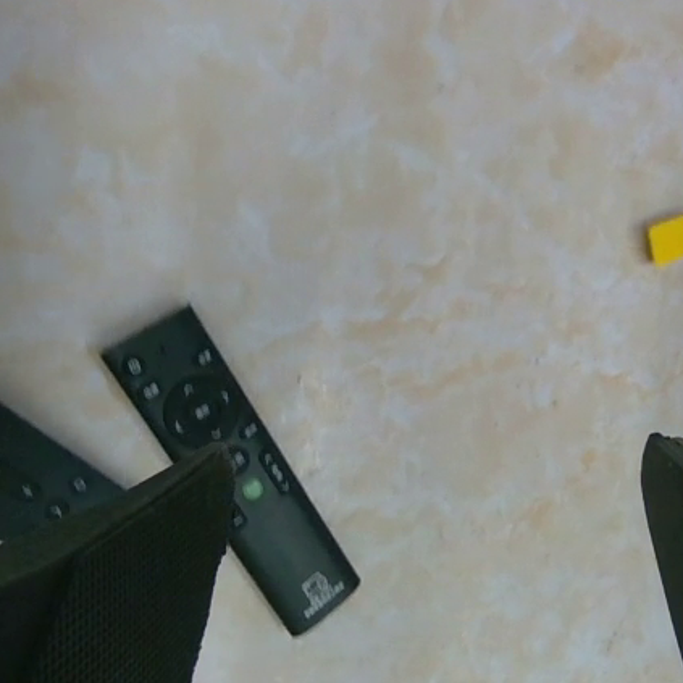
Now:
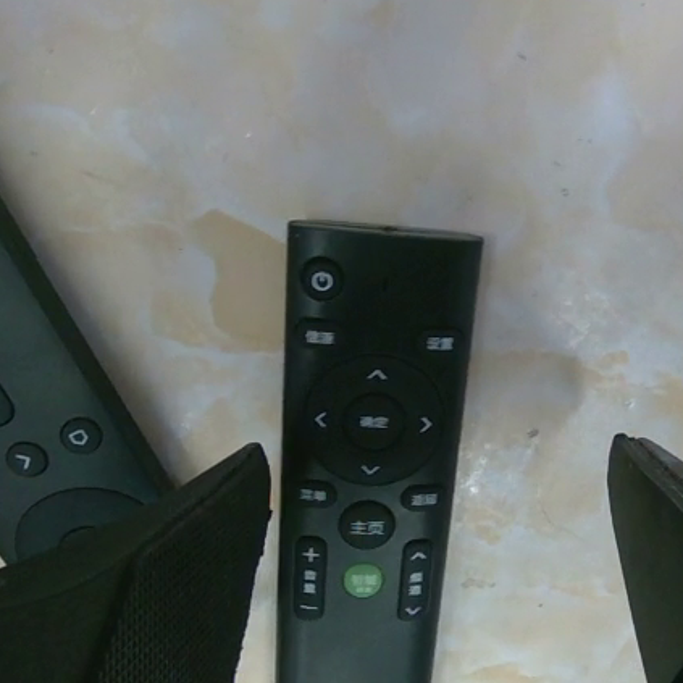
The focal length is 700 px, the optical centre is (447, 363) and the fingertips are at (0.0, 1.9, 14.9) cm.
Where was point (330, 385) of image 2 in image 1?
[171, 408]
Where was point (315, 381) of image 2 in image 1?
[163, 411]
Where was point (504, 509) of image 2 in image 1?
[307, 424]
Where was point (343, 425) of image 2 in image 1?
[189, 422]
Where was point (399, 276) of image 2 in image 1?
[165, 342]
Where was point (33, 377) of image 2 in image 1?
[41, 464]
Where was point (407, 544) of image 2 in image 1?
[259, 457]
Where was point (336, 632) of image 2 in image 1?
[259, 523]
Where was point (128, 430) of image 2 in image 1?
[99, 472]
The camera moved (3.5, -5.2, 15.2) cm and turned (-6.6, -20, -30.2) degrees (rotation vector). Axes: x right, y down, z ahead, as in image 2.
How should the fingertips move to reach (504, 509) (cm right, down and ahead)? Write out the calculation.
Same point in image 1: (307, 424)
Lens distortion: small
Corrected for the turn = (307, 424) rotated by (6.6, 20, 30.2) degrees = (552, 331)
Disparity in y = 331 - 509 = -178 px
Pixels from centre = 331 - 363 = -32 px
Depth = (focal length · move down - pixels from centre · move ahead) / disparity = (700 · (-5.2) - (-32) · 15.2) / (-178) = (-3640 - (-486.4)) / (-178) = -3153.6 / (-178) = 17.7 cm
Right of the camera = (x - centre x) · depth / focal length = (504 - 447) · 17.7 / 700 = 1.4 cm
Down from the camera = (y - centre y) · depth / focal length = (509 - 363) · 17.7 / 700 = 3.7 cm
Offset = (right, down, depth) - fingertips = (1.4, 3.7, 17.7) - (0.0, 1.9, 14.9) = (1.4, 1.8, 2.8) cm
If I closed now, would that point be between the fingertips? no
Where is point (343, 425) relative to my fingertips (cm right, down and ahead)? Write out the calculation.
Same point in image 1: (189, 422)
Lens distortion: small
Corrected for the turn = (189, 422) rotated by (6.6, 20, 30.2) degrees = (459, 274)
Disparity in y = 274 - 425 = -151 px
Pixels from centre = 274 - 363 = -89 px
Depth = (focal length · move down - pixels from centre · move ahead) / disparity = (700 · (-5.2) - (-89) · 15.2) / (-151) = (-3640 - (-1352.8)) / (-151) = -2287.2 / (-151) = 15.1 cm
Right of the camera = (x - centre x) · depth / focal length = (343 - 447) · 15.1 / 700 = -2.2 cm
Down from the camera = (y - centre y) · depth / focal length = (425 - 363) · 15.1 / 700 = 1.3 cm
Offset = (right, down, depth) - fingertips = (-2.2, 1.3, 15.1) - (0.0, 1.9, 14.9) = (-2.2, -0.6, 0.2) cm
If I closed now, would that point be between the fingertips? maybe
